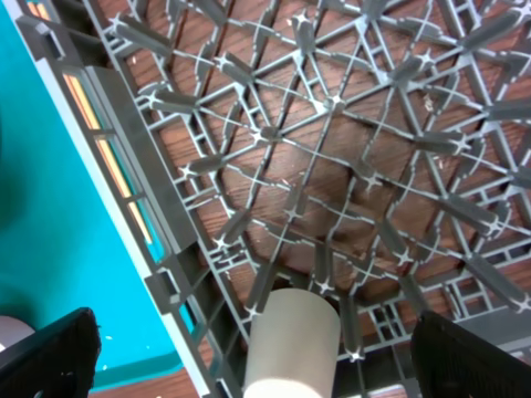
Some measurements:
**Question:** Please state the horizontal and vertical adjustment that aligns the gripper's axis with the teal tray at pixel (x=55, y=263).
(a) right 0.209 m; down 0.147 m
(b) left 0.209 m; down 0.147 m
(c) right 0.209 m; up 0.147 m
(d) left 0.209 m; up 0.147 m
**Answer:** (b)

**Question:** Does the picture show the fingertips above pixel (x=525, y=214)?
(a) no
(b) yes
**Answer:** (a)

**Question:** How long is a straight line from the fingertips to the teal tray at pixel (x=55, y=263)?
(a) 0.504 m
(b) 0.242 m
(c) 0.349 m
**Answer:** (c)

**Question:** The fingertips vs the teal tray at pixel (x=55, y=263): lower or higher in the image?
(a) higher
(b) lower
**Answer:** (b)

